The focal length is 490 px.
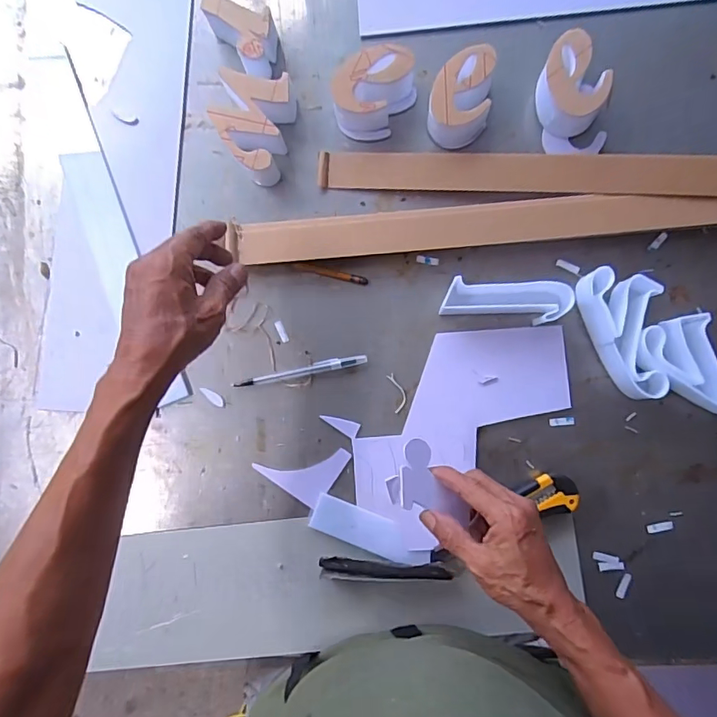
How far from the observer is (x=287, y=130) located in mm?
572

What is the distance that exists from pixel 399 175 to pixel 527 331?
0.734 ft

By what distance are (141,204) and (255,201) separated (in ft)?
0.433

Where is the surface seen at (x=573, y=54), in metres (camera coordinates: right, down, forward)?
(0.220, -0.311, 0.500)

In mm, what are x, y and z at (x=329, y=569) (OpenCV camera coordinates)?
(-30, 220, 509)

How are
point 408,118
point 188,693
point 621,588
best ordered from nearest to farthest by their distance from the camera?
point 621,588 → point 408,118 → point 188,693

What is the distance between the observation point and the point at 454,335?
531 mm

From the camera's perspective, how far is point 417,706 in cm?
32.8

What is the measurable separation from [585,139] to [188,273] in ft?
1.473

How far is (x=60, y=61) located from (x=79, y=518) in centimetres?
56.6

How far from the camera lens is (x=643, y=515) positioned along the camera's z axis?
51.2 cm

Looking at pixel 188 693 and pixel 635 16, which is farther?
pixel 188 693

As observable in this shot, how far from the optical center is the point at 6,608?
0.286 meters

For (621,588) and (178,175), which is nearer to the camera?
(621,588)

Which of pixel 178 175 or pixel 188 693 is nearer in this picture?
pixel 178 175

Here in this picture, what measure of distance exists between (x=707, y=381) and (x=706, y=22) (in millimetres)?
399

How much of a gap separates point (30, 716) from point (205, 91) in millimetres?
592

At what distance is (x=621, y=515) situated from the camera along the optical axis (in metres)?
0.513

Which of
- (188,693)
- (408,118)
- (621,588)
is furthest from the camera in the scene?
(188,693)

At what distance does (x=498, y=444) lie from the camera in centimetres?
52.6

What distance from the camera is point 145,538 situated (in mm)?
536

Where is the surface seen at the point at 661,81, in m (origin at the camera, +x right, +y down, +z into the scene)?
(0.327, -0.299, 0.527)

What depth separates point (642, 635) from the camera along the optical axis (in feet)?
1.629
